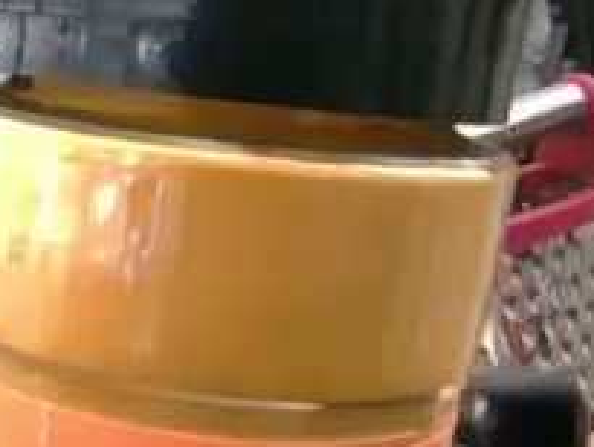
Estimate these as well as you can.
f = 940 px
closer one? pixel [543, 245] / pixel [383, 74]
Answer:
pixel [383, 74]
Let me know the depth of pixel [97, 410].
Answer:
6.5 cm
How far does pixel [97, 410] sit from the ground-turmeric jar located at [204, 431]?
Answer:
0.8 cm
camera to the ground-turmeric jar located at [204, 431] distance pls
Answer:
6.5 cm
